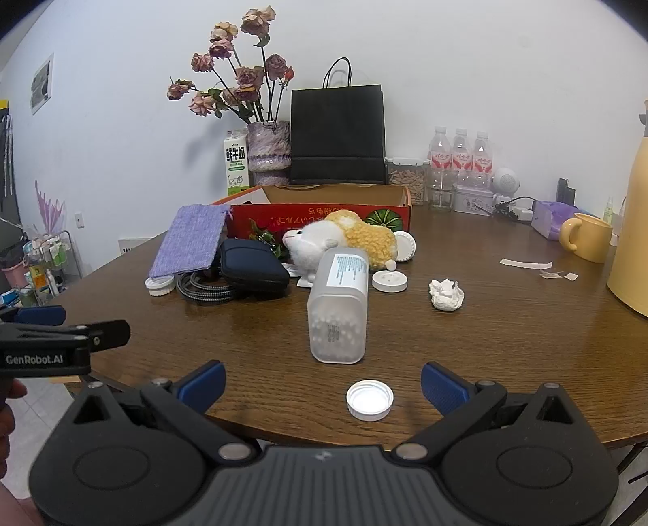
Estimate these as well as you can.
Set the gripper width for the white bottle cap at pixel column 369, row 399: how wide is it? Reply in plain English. It's about 0.030 m across.
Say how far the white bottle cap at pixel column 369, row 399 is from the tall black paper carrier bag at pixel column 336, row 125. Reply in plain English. Estimated: 0.733 m.
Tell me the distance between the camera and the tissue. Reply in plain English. Looks like 0.286 m.
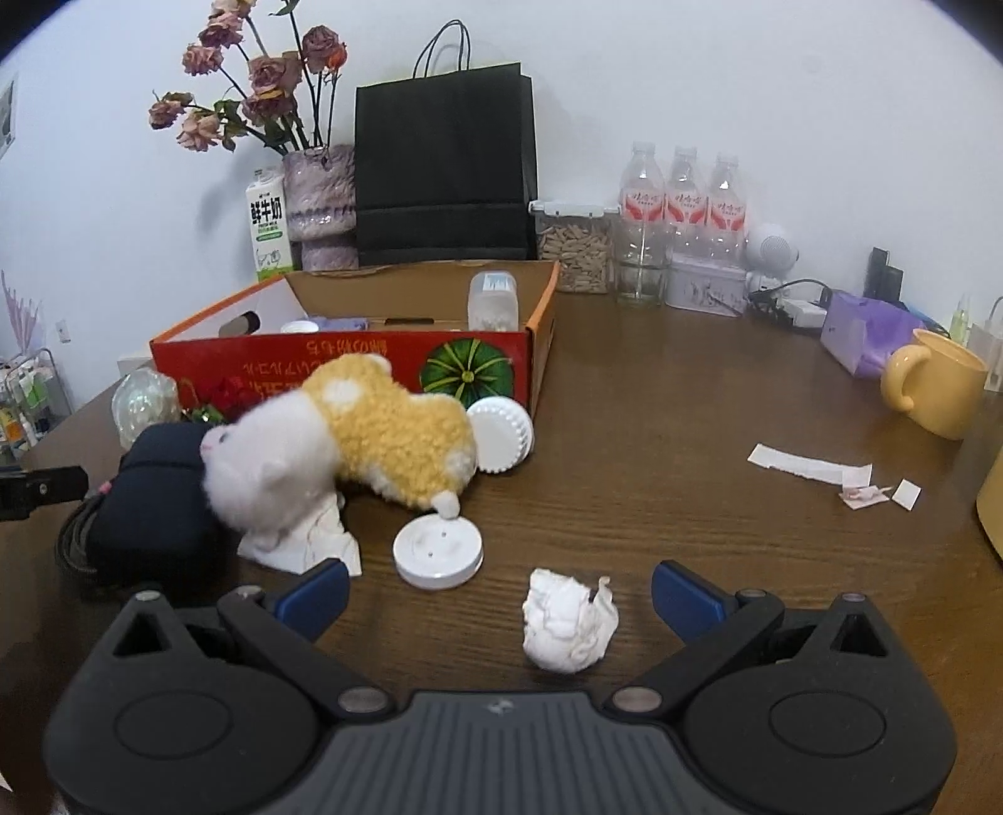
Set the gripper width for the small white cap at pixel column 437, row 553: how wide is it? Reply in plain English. It's about 0.040 m across.
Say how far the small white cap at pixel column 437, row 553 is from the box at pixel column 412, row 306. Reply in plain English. Estimated: 0.368 m.
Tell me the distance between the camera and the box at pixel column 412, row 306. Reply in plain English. Looks like 0.499 m.
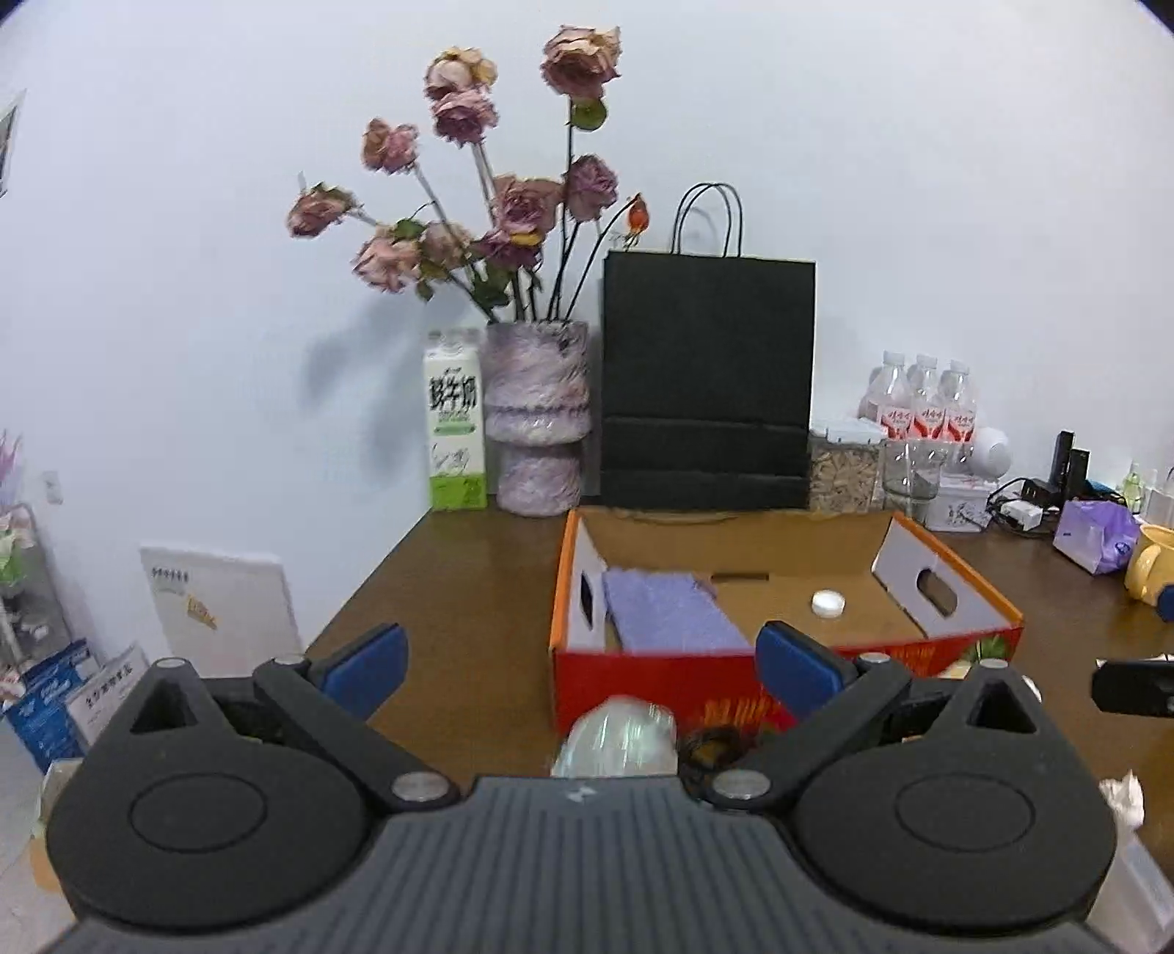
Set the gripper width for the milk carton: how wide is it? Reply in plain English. It's about 0.073 m across.
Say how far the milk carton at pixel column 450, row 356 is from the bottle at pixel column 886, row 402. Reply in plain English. Estimated: 0.595 m.
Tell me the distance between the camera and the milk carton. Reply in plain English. Looks like 0.661 m.
